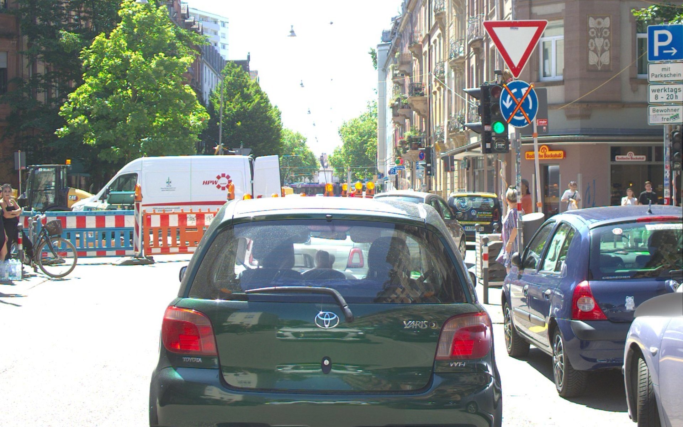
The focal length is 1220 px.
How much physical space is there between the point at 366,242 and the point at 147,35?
46.4 m

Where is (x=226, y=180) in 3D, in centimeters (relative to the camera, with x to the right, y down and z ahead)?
(-350, -89, 3790)

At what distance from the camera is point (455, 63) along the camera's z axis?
218 feet

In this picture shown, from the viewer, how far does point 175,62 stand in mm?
46628

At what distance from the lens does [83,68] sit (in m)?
53.5

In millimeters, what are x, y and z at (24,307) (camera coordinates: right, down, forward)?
(-4262, 1323, 16525)

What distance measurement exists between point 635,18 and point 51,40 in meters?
26.0

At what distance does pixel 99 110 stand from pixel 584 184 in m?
19.3

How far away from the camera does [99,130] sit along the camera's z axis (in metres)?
48.2

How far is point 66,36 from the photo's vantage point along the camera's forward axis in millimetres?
52465

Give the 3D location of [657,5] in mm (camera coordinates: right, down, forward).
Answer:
(10415, -6616, 39912)

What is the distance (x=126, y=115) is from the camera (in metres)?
45.7

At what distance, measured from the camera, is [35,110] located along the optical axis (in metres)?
52.3

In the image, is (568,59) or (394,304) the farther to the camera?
(568,59)

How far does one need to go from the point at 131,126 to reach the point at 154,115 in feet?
3.40

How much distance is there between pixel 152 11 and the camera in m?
46.6

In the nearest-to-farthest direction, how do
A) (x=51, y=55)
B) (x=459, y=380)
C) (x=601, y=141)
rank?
(x=459, y=380), (x=601, y=141), (x=51, y=55)

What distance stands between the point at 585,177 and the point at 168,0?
1794cm

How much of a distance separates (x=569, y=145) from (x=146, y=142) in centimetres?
1622

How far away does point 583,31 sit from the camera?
40.0 m

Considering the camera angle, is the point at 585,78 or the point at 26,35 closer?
the point at 585,78

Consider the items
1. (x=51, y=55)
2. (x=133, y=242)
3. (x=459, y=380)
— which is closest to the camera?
(x=459, y=380)

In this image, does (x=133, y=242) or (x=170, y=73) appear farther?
(x=170, y=73)
